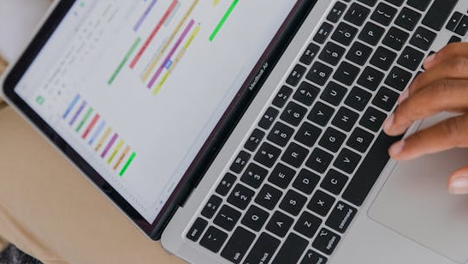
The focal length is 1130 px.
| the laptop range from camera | 89cm. |
